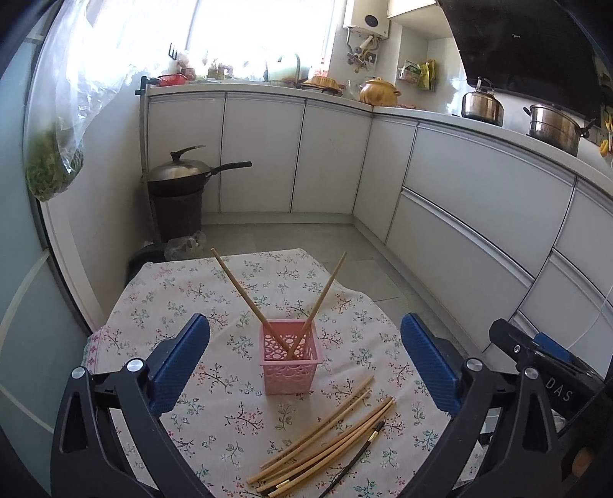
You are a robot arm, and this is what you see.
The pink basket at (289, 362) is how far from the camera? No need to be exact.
About 27 cm
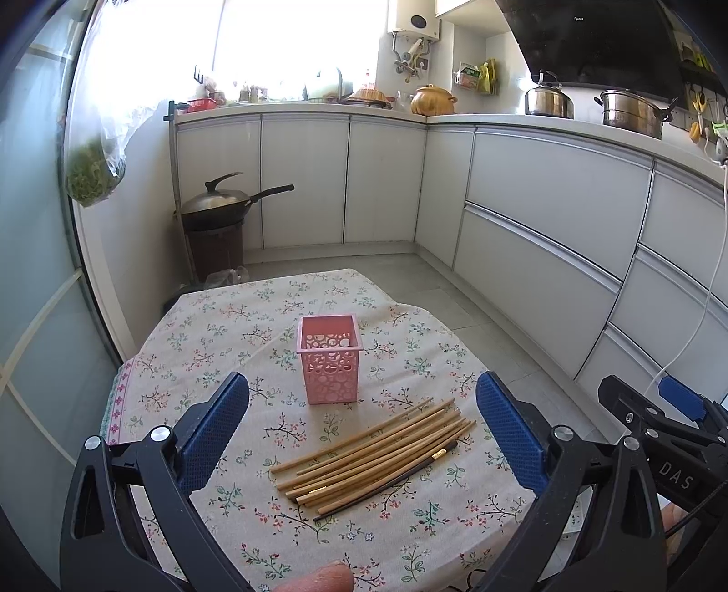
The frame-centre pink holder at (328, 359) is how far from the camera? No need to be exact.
About 33 cm
